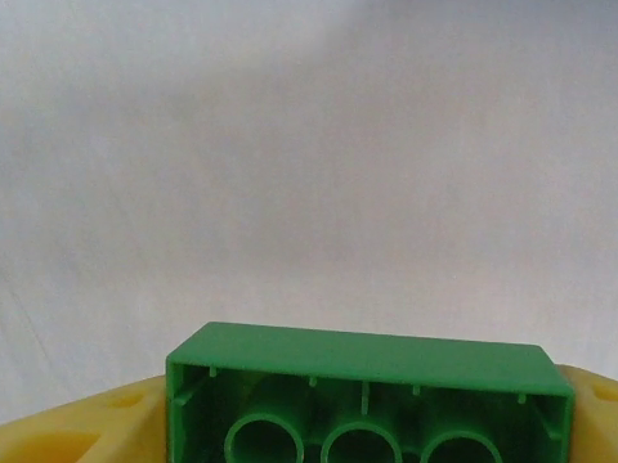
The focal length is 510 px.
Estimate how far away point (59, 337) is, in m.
0.214
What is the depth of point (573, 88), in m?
0.219
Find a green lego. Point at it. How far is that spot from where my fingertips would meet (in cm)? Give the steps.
Where the fingertips would meet: at (361, 401), depth ~ 9.3 cm
Green lego: at (296, 421), depth ~ 8.1 cm
Ahead = object depth - fingertip depth = 8.1 - 9.3 = -1.2 cm
Right of the fingertips ~ -1.1 cm
Down from the fingertips ~ -0.1 cm
Straight-line distance = sqrt(ahead**2 + right**2 + down**2) = sqrt((-1.2)**2 + (-1.1)**2 + (-0.1)**2) = 1.6 cm
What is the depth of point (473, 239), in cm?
21.1
